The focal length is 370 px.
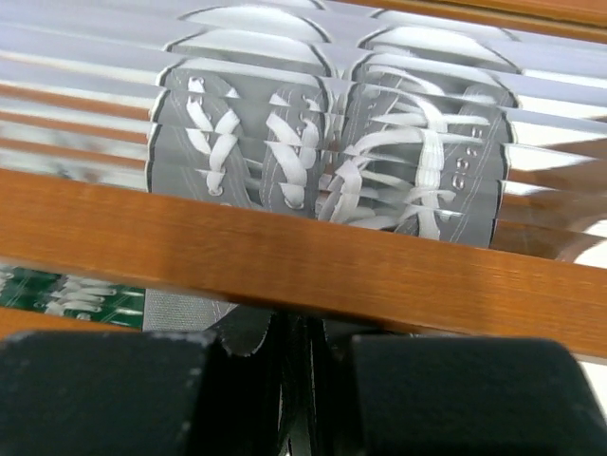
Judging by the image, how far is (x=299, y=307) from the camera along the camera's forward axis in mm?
80

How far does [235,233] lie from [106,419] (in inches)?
2.20

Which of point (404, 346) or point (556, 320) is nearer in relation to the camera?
point (404, 346)

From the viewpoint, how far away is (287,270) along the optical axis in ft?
0.267

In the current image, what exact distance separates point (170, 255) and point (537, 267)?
83 mm

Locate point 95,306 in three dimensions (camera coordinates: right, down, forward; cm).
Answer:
(-14.7, 5.5, 25.8)

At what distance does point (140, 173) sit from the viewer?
17.5cm

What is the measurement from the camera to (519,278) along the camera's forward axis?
0.084 meters

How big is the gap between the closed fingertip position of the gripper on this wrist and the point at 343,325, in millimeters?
65

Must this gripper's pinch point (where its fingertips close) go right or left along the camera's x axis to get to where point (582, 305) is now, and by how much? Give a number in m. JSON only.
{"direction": "right", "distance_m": 0.064}

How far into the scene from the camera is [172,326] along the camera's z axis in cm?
15.1

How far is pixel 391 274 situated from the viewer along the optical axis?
8.2cm

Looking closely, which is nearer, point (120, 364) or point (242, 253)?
point (120, 364)

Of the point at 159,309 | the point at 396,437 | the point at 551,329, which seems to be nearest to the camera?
the point at 396,437

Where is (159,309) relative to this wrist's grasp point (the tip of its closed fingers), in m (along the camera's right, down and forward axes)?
(-0.059, 0.017, 0.007)

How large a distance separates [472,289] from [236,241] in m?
0.054

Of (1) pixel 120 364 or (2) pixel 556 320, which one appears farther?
(2) pixel 556 320

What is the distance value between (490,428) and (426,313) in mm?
51

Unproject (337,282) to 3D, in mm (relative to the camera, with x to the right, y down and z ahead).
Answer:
(7, 12, 81)

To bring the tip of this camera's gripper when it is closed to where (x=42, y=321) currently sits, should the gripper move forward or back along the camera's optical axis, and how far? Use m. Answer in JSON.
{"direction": "forward", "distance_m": 0.053}

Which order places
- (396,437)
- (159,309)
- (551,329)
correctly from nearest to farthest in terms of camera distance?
1. (396,437)
2. (551,329)
3. (159,309)

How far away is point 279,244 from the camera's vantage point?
0.083 metres

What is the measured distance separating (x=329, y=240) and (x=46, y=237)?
0.207ft

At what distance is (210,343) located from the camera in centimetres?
3.8

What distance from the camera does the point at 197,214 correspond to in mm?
85

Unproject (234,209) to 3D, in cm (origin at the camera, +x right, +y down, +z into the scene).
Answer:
(-1.6, -0.4, 8.5)

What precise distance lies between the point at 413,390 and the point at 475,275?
2.36 inches
